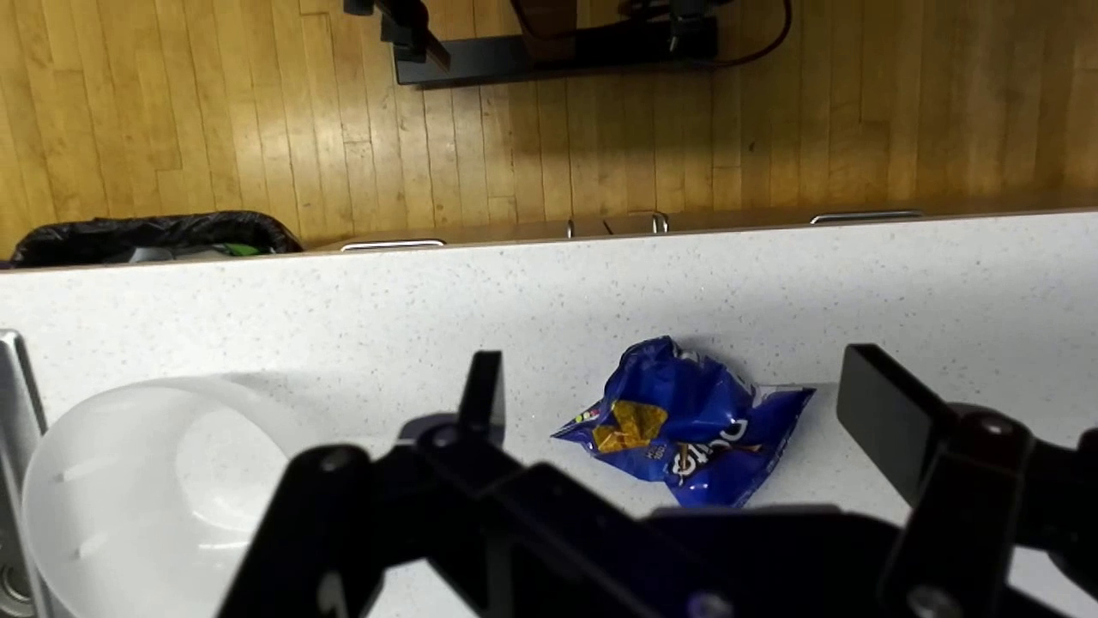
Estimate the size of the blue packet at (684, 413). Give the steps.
Physical span ~ 12.9 cm
Endpoints: (611, 375), (777, 462)
Apparent span = sqrt((777 - 611)**2 + (462 - 375)**2) = 187 px
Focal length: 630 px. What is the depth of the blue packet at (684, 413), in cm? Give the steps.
Depth = focal length * physical span / apparent span = 630 * 12.9 / 187 = 43.5 cm
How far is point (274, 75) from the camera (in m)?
1.297
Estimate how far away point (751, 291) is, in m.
0.459
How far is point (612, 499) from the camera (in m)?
0.497
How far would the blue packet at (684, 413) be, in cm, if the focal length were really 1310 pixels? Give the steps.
Depth = focal length * physical span / apparent span = 1310 * 12.9 / 187 = 90.4 cm
